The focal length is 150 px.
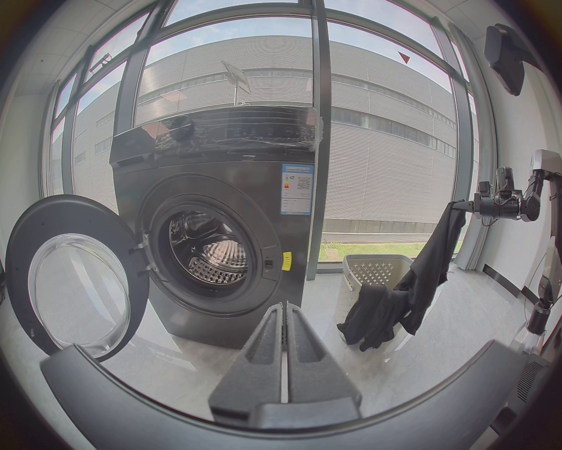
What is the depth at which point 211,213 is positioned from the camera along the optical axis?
33.8 centimetres

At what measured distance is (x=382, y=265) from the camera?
2.185 ft

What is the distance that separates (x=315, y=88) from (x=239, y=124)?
76.3cm

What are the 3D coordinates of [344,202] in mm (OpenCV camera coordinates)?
(424, -149, 956)

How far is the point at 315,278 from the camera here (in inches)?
40.42

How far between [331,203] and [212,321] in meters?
0.902

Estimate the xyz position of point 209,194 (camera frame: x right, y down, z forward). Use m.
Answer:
(-0.163, -0.071, 0.328)

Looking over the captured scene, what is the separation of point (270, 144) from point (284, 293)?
14.74 inches

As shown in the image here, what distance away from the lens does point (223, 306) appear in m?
0.436

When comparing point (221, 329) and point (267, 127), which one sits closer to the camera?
point (267, 127)

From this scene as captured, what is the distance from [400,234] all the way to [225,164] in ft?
4.387

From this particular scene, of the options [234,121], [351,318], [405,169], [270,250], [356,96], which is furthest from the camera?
[405,169]

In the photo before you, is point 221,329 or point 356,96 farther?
point 356,96

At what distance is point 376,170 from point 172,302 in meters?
1.290

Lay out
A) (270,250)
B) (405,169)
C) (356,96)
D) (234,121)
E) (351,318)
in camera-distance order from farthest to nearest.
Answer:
1. (405,169)
2. (356,96)
3. (351,318)
4. (270,250)
5. (234,121)

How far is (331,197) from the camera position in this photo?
3.107 feet

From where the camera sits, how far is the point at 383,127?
0.783 meters

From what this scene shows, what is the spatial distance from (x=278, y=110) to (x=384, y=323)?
0.704m

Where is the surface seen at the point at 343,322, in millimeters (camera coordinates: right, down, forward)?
(278, 431, 571)

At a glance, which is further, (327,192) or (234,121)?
(327,192)

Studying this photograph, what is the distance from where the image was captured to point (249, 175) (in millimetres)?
306

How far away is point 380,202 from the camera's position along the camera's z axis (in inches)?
37.49

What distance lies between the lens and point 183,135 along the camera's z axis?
259mm
